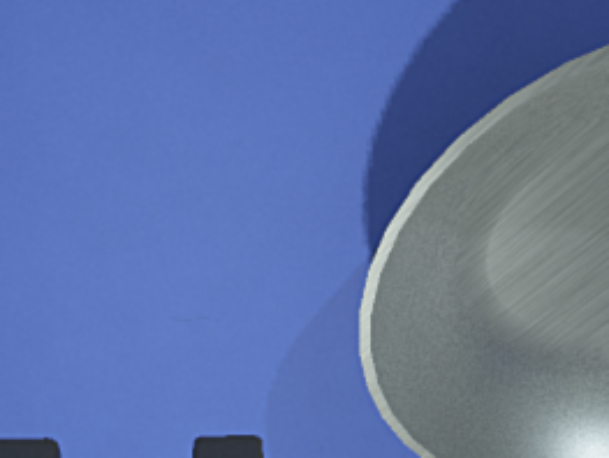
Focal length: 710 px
I want to know how far point 429,255 is from the camera.
(A) 8 inches
(B) 15 inches
A
For the log: distance between point 459,350 and point 184,123?
(A) 2 inches
(B) 10 inches
(C) 4 inches
(D) 21 inches
C
What is the Euclidean distance between point 383,327 and point 130,308?
(A) 2 inches
(B) 3 inches
B
What's the 3D distance point 311,86 to point 492,220?
(A) 5 inches
(B) 9 inches
(C) 3 inches
(D) 16 inches
C
Distance from camera: which is greater, point 459,350 or point 311,86?
(A) point 311,86
(B) point 459,350
B
Range to point 492,220?
(A) 13 inches
(B) 9 inches
B
Let me know the depth of point 130,308.
(A) 6 inches
(B) 9 inches
B
What's the distance to point 184,123 from the camera position?
(A) 13 inches
(B) 8 inches
B
